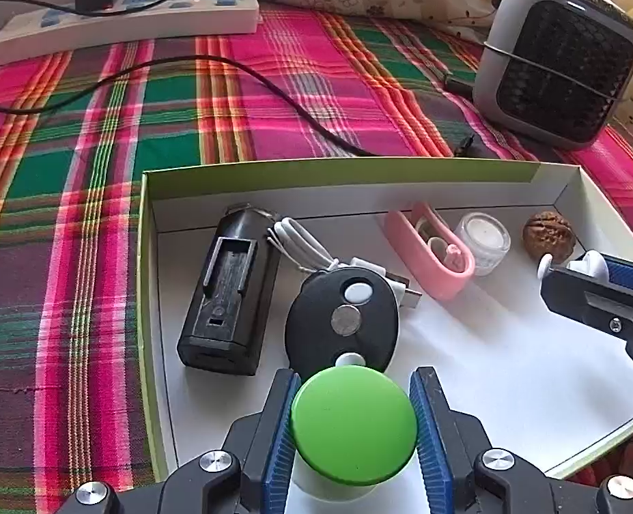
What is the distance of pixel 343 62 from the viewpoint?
12.83 inches

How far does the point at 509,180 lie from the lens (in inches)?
8.31

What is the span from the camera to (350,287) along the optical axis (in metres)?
0.152

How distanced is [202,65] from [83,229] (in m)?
0.172

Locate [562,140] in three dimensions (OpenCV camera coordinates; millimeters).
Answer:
(194, -96, 287)

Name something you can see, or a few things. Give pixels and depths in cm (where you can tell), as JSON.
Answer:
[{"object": "white tray", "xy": [498, 376], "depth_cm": 16.0}, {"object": "power strip", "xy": [128, 24], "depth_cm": 29.8}, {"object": "round green-lidded white jar", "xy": [354, 424], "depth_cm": 9.8}, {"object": "white USB cable", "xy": [305, 246]}, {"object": "pink case", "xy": [429, 250], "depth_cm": 17.3}, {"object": "black battery holder", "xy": [227, 302], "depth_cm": 13.9}]

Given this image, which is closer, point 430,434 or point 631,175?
point 430,434

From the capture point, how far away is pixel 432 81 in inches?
13.23

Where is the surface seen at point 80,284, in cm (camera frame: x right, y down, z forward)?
(-10.1, 1.1, 15.9)

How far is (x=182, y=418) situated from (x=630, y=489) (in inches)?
5.13

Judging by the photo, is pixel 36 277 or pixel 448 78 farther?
pixel 448 78

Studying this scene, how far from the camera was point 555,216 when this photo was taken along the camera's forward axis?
0.647 feet

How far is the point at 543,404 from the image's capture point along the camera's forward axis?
0.153m

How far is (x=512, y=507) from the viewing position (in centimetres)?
5.9

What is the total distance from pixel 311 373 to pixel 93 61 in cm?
30.7

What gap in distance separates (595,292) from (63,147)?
0.908ft

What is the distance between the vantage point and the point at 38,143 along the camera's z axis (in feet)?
0.688

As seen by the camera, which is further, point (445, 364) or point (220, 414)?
point (445, 364)
